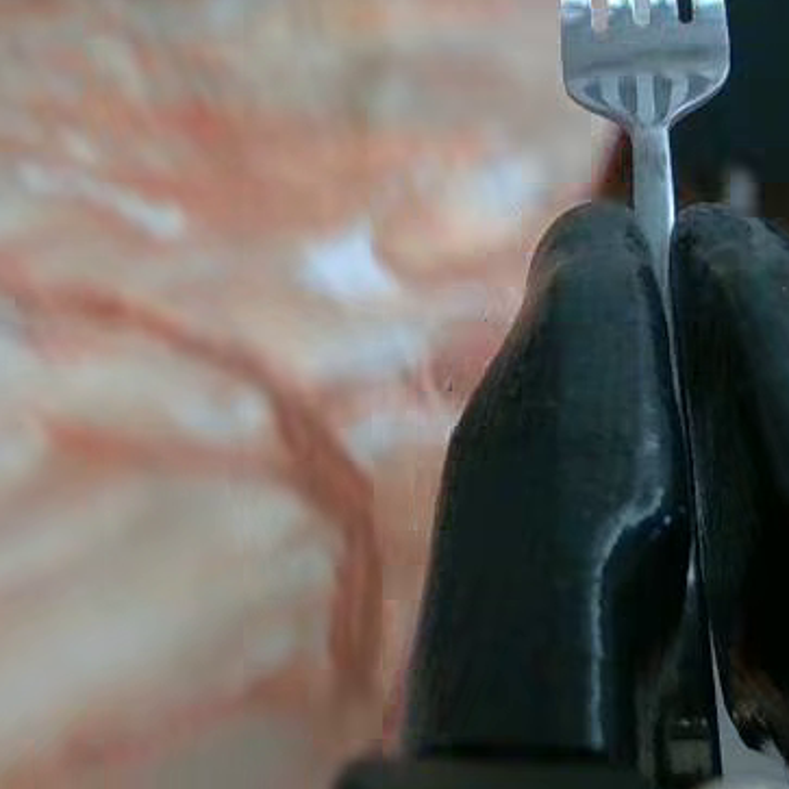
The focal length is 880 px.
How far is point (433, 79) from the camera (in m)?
0.408
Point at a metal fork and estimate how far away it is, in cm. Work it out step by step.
Pixel: (640, 68)
Endpoints: (561, 57), (727, 40)
Apparent size = sqrt((727 - 561)**2 + (57 - 40)**2) = 167 px
Physical size ~ 2.3 cm
Distance from the camera = focal length * physical size / apparent size = 880 * 2.3 / 167 = 12.1 cm
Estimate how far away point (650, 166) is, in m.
0.113
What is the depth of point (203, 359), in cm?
23.6
